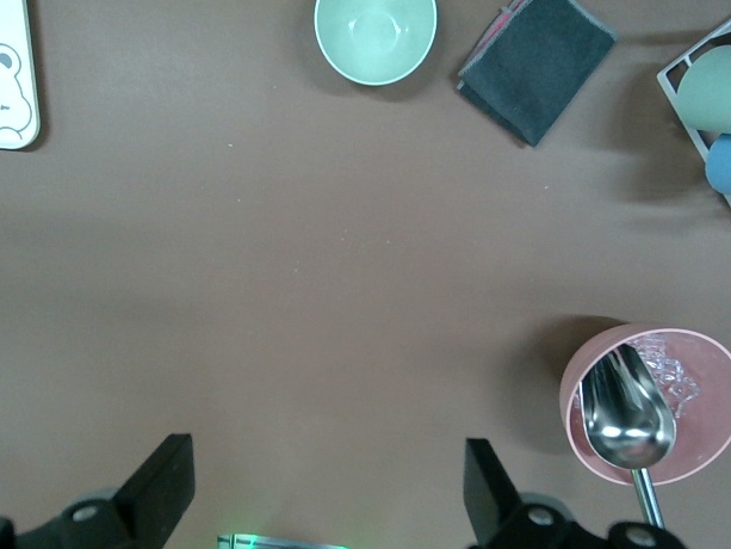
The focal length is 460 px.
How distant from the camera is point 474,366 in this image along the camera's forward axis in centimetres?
60.0

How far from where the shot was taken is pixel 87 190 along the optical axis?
1.799ft

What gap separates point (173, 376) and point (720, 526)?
0.80 metres

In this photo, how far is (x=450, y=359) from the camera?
23.56 inches

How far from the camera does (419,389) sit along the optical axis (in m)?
0.61

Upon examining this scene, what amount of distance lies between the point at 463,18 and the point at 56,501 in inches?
33.07

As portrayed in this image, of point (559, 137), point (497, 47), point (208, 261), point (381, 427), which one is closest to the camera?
point (497, 47)

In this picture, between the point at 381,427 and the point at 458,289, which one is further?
the point at 381,427

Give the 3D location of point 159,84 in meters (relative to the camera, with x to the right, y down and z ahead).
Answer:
(-0.233, -0.215, 0.518)

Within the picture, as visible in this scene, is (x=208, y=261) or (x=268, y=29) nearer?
(x=268, y=29)

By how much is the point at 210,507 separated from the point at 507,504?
2.195 ft

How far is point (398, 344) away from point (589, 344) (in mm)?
228

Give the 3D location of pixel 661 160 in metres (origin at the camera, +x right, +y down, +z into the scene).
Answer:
(0.343, -0.132, 0.533)

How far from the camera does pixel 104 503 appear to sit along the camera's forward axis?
0.355 feet

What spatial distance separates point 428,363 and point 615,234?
278 millimetres

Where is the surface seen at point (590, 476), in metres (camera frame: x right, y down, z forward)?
(0.316, 0.284, 0.639)

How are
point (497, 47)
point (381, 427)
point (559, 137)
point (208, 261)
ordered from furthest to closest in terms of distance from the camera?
point (381, 427)
point (208, 261)
point (559, 137)
point (497, 47)

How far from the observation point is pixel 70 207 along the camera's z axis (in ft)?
1.82

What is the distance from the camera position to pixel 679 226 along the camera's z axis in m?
0.55

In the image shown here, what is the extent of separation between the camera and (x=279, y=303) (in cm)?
58.2

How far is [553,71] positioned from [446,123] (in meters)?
0.12

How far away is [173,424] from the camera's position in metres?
0.63

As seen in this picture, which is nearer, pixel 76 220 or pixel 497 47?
pixel 497 47
